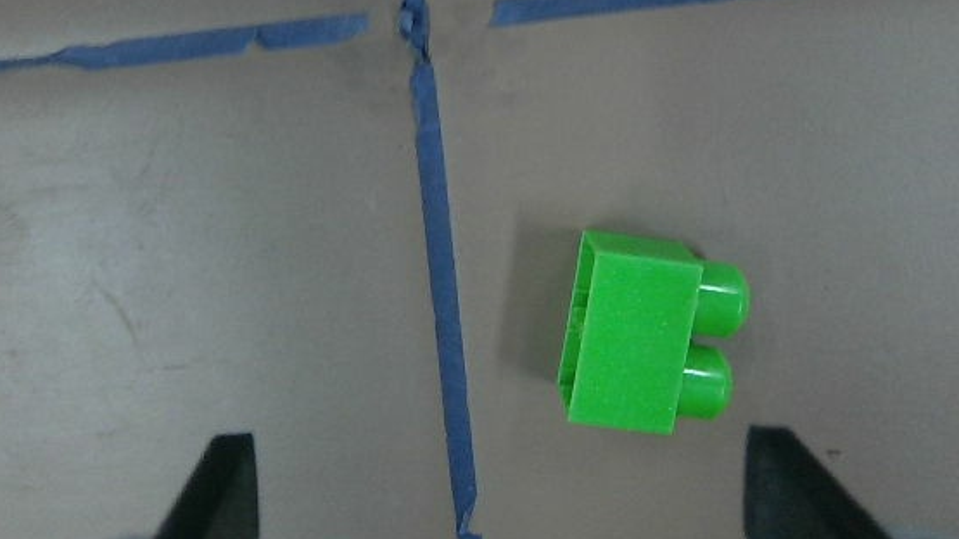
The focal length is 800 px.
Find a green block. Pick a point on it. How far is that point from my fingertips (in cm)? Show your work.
Where the fingertips would meet: pixel (496, 448), depth ≈ 16.0 cm
Green block: pixel (635, 374), depth ≈ 28.1 cm
Forward = object depth − fingertip depth = 28.1 − 16.0 = 12.1 cm
Right of the fingertips ≈ 5.7 cm
Down from the fingertips ≈ 1.7 cm
Straight-line distance = √(forward² + right² + down²) = √(12.1² + 5.7² + 1.7²) = 13.5 cm
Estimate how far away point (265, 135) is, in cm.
30.6
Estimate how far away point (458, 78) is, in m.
0.299
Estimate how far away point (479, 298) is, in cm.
31.3
